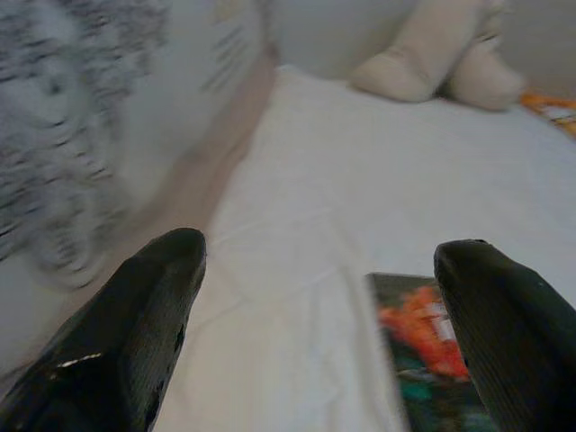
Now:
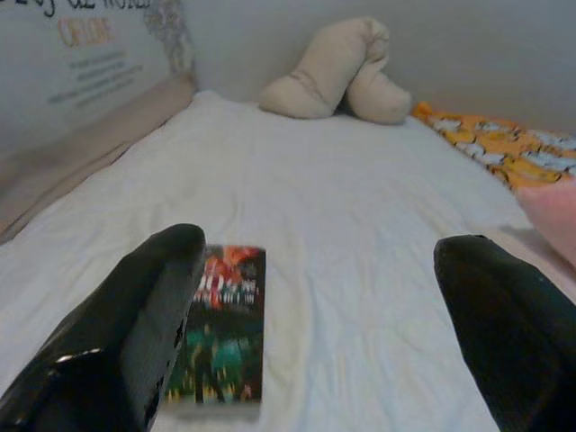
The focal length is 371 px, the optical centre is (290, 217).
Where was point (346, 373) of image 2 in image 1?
out of view
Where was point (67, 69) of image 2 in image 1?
[211, 51]
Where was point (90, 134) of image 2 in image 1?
[222, 125]
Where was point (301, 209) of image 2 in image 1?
[480, 224]
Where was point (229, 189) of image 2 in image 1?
[387, 196]
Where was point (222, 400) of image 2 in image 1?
out of view
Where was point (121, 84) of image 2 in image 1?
[238, 63]
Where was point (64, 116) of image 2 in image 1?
[208, 107]
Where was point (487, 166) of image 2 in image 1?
out of view
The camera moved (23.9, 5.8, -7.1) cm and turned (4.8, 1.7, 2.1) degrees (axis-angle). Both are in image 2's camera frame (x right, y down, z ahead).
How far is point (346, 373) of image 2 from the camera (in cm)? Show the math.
Same point in image 1: out of view, so can't triangulate
Estimated depth ~ 33.1 cm
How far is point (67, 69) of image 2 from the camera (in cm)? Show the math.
Same point in image 1: (211, 51)
Lens distortion: small
Corrected for the turn = (211, 51) rotated by (-4.8, -1.7, -2.1) degrees = (197, 89)
Disparity in x = 197 - 67 = 130 px
Pixels from centre = 197 - 290 = -93 px
Depth = (focal length * move right - pixels from centre * move ahead) / disparity = (371 * 23.9 - (-93) * (-7.1)) / 130 = (8866.9 - 660.3) / 130 = 8206.6 / 130 = 63.1 cm
